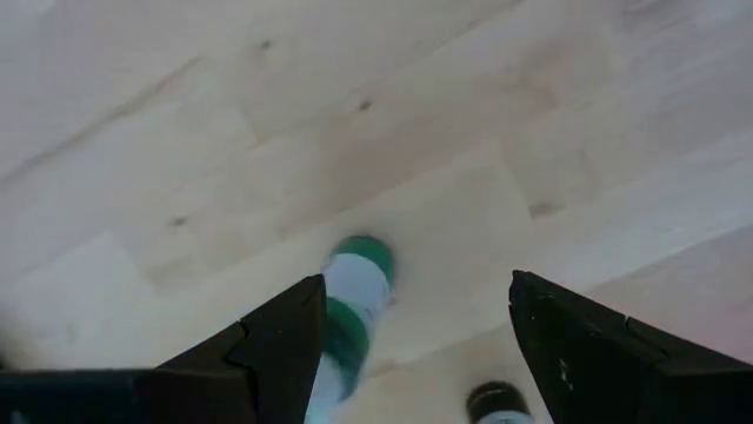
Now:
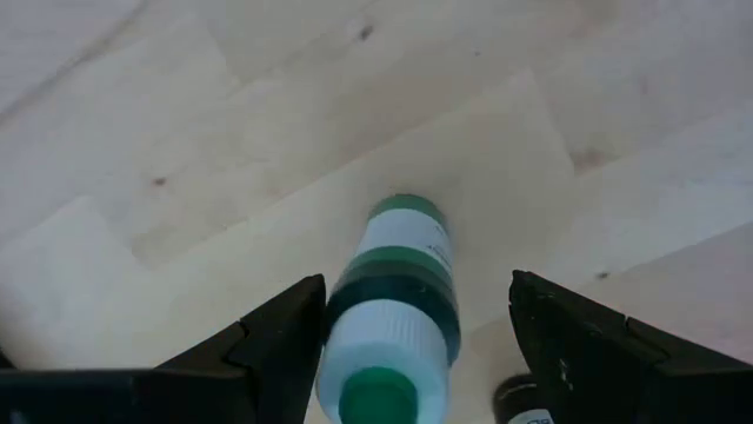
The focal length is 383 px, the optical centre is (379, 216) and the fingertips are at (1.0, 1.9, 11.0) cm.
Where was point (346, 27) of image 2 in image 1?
[348, 101]
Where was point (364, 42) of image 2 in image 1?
[363, 114]
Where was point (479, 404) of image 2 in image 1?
[455, 408]
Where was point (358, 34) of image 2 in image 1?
[358, 107]
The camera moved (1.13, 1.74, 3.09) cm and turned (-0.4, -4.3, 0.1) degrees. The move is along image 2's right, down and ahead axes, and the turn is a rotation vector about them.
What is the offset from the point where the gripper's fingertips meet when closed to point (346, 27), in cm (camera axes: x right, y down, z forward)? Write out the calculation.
Same point in image 1: (348, 101)
Lens distortion: small
With the camera's turn undone = (348, 101) rotated by (0.4, 4.3, -0.1) degrees = (377, 98)
Disparity in y = 98 - 27 = 71 px
Pixels from centre = 98 - 216 = -118 px
Depth = (focal length · move down - pixels from centre · move ahead) / disparity = (383 · 1.74 - (-118) · 3.09) / 71 = (666.42 - (-364.62)) / 71 = 1031.04 / 71 = 14.5 cm
Right of the camera = (x - centre x) · depth / focal length = (346 - 379) · 14.5 / 383 = -1.2 cm
Down from the camera = (y - centre y) · depth / focal length = (27 - 216) · 14.5 / 383 = -7.2 cm
Offset = (right, down, depth) - fingertips = (-1.2, -7.2, 14.5) - (1.0, 1.9, 11.0) = (-2.2, -9.1, 3.5) cm
Between the fingers? no
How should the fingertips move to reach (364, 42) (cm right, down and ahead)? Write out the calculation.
Same point in image 1: (363, 114)
Lens distortion: small
With the camera's turn undone = (363, 114) rotated by (0.4, 4.3, -0.1) degrees = (392, 111)
Disparity in y = 111 - 42 = 69 px
Pixels from centre = 111 - 216 = -105 px
Depth = (focal length · move down - pixels from centre · move ahead) / disparity = (383 · 1.74 - (-105) · 3.09) / 69 = (666.42 - (-324.45)) / 69 = 990.87 / 69 = 14.4 cm
Right of the camera = (x - centre x) · depth / focal length = (364 - 379) · 14.4 / 383 = -0.6 cm
Down from the camera = (y - centre y) · depth / focal length = (42 - 216) · 14.4 / 383 = -6.5 cm
Offset = (right, down, depth) - fingertips = (-0.6, -6.5, 14.4) - (1.0, 1.9, 11.0) = (-1.6, -8.4, 3.4) cm
Between the fingers? no
